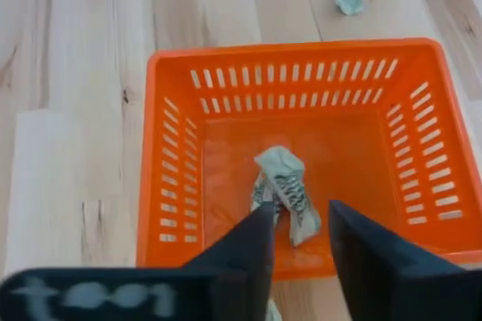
What's the hand-relative offset to the orange bin located at (345, 101)? Approximately 34 mm right, 29 mm up and 96 mm forward.
